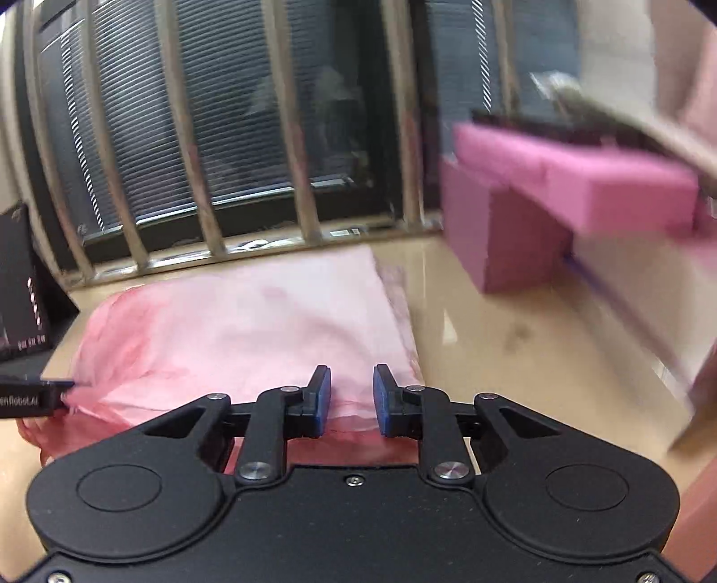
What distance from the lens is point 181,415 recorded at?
7.3 cm

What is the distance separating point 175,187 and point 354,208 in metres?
0.268

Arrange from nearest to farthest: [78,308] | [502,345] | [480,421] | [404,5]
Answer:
[480,421]
[502,345]
[404,5]
[78,308]

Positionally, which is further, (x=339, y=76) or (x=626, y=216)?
(x=339, y=76)

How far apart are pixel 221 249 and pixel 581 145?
0.403 meters

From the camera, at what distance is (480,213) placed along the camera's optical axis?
0.266 m

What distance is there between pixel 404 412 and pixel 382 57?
0.413 metres

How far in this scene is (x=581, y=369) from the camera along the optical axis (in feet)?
0.587

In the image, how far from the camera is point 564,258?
0.854ft

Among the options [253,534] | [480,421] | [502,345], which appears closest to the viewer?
[253,534]

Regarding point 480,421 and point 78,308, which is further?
point 78,308

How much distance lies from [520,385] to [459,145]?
0.829ft

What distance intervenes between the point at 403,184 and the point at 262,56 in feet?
0.891

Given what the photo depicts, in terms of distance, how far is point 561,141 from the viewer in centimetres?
17.7

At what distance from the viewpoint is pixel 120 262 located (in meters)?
0.449

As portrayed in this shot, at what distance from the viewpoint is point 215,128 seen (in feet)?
1.305

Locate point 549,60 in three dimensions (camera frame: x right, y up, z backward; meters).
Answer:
(0.251, 0.295, -0.297)

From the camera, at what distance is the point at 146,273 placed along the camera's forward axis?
16.07 inches

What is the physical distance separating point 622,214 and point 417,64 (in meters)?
0.326

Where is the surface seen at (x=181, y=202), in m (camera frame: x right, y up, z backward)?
(-0.257, 0.132, -0.443)

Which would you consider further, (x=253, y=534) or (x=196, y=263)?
(x=196, y=263)

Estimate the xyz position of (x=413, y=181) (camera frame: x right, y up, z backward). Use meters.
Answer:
(0.071, 0.130, -0.377)

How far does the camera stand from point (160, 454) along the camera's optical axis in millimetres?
54
